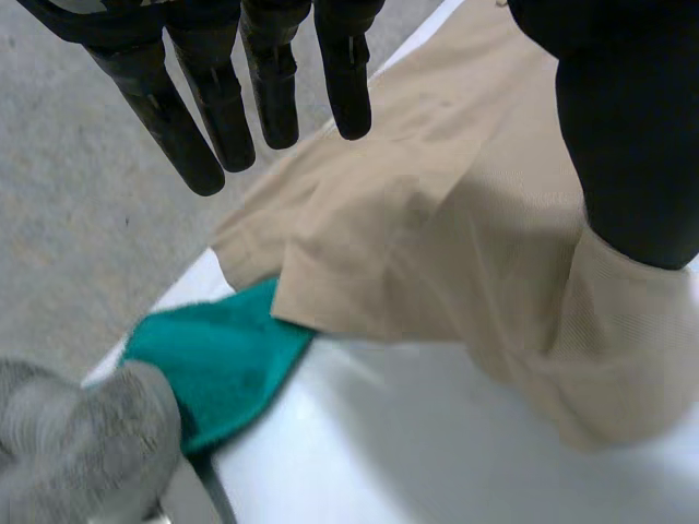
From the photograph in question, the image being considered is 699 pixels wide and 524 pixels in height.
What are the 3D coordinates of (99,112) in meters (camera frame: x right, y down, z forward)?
(-0.312, -0.190, 0.529)

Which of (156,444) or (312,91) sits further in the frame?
(312,91)

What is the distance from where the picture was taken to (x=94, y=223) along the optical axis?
21.72 inches

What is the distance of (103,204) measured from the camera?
0.552 metres

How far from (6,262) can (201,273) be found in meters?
0.225

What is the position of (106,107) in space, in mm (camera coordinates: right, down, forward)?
(-305, -198, 531)

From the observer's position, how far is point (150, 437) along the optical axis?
0.791 feet

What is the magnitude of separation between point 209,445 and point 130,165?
0.419 m

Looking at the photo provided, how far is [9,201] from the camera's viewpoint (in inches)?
19.77

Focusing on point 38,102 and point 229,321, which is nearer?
point 229,321

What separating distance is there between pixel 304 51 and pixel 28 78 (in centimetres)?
35.4

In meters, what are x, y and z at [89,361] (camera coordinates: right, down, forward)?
(-0.360, 0.133, 0.585)

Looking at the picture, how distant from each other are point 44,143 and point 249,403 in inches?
17.47

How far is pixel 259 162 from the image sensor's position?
0.641m

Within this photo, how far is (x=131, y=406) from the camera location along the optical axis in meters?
0.246

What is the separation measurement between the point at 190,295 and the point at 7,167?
253mm

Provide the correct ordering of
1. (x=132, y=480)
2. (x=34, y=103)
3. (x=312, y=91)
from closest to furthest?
(x=132, y=480)
(x=34, y=103)
(x=312, y=91)

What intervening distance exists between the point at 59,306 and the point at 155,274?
12.2 centimetres

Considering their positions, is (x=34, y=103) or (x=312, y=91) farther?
(x=312, y=91)

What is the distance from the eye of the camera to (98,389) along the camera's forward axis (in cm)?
25.2

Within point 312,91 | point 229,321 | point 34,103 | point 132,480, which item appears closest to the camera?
point 132,480

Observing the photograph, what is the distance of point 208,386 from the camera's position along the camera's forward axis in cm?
28.5

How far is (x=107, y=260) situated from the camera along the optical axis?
0.568 meters
